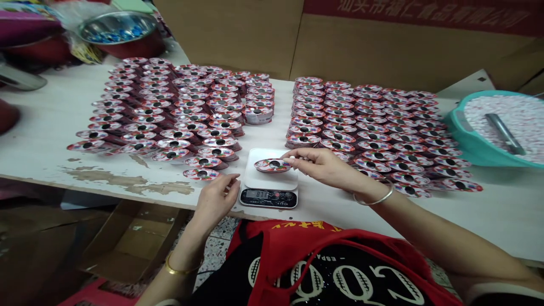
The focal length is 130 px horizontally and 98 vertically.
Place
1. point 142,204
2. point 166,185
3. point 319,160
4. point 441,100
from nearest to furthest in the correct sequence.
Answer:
1. point 319,160
2. point 166,185
3. point 441,100
4. point 142,204

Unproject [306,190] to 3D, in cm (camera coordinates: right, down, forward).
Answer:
(9.8, 13.4, 36.2)

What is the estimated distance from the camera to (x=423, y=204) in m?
0.359

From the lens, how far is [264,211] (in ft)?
1.125

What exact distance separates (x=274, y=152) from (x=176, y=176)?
0.958ft

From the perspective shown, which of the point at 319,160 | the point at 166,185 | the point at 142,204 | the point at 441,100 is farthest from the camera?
the point at 142,204

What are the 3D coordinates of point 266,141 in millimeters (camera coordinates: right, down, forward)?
(-11, -47, 422)

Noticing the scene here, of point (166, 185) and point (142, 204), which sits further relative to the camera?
point (142, 204)

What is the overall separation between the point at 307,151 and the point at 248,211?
26.6 cm

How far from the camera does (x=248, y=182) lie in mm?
341

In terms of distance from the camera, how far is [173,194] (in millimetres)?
362

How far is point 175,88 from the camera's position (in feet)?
1.517

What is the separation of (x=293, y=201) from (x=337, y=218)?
142mm

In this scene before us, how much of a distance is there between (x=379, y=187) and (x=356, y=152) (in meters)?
0.243

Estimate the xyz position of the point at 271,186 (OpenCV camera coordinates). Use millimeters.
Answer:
(4, 113, 336)

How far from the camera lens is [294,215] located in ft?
1.129

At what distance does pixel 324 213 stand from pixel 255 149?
11.51 inches

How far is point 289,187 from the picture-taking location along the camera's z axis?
33.8cm

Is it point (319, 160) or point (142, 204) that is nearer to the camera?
point (319, 160)

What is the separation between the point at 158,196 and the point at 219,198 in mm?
245

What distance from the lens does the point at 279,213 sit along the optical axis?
0.343 meters

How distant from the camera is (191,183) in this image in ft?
1.222
